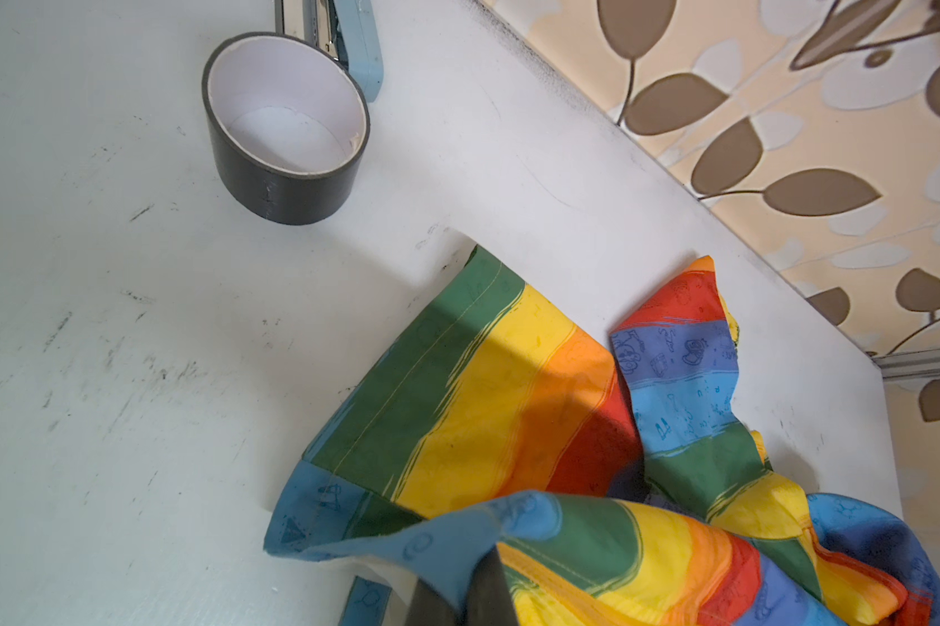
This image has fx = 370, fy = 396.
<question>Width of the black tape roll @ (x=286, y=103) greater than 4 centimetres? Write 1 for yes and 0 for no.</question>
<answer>1</answer>
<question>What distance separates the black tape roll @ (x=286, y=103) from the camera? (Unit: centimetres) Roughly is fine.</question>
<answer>Roughly 25 centimetres.</answer>
